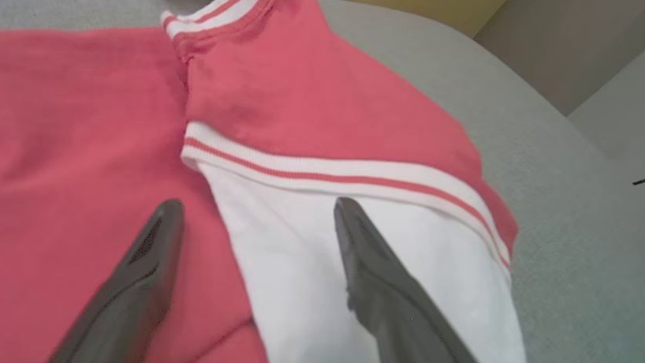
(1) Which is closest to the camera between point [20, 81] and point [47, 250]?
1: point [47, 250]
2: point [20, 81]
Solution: 1
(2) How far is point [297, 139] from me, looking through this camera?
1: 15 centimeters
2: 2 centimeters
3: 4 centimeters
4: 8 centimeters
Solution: 1
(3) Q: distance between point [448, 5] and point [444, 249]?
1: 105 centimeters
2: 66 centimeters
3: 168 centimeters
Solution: 2
